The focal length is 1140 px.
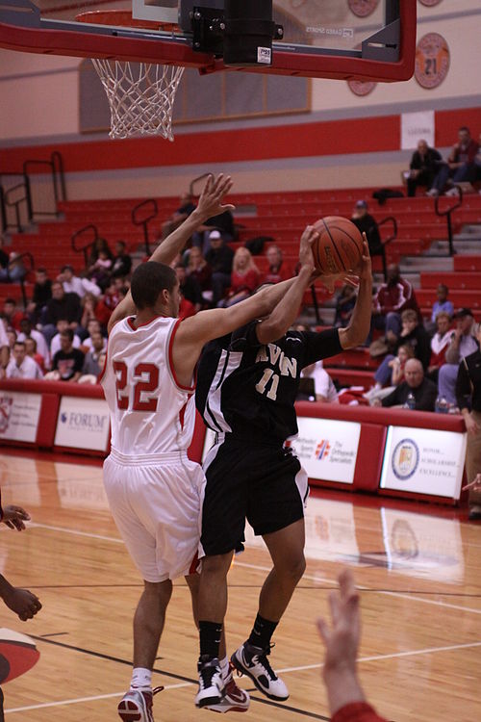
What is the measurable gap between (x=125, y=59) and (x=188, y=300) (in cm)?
1060

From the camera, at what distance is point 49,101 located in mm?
27000

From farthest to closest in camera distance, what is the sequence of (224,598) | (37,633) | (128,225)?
(128,225) > (37,633) > (224,598)

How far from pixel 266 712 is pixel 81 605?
2.32m

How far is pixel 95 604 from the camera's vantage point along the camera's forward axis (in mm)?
7488

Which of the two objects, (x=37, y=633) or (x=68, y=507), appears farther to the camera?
(x=68, y=507)

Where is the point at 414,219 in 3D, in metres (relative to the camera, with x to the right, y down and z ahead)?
(2.88, -2.34, 18.86)

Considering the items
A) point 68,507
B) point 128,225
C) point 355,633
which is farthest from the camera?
point 128,225

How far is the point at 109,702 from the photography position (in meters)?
5.46

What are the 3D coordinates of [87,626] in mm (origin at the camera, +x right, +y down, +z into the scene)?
(-935, 1614, 6926)

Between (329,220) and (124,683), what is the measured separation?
8.34 ft

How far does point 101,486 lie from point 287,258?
7515 millimetres

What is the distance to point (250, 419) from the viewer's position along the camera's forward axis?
5.37 meters

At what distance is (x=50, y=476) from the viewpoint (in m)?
13.3

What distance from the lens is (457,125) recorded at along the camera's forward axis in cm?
2003

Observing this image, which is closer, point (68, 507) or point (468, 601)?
point (468, 601)

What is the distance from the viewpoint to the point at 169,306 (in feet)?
16.8

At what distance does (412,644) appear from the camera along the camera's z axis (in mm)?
6645

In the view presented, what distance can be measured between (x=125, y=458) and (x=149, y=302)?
699 mm

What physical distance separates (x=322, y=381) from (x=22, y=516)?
8.70 metres

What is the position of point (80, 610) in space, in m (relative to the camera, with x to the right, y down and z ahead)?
(-1.03, 1.61, 7.31)

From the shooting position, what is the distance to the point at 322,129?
72.9ft

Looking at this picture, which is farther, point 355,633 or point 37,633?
point 37,633
